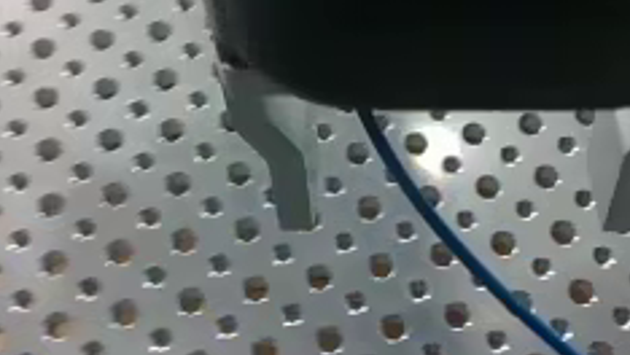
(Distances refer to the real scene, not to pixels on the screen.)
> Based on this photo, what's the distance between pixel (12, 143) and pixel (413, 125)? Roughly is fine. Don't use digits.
thirteen centimetres
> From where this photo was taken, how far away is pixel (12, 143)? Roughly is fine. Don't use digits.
twenty-eight centimetres
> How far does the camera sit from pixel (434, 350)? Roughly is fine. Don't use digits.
twenty-five centimetres
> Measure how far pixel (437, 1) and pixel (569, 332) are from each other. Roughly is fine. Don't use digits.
nineteen centimetres
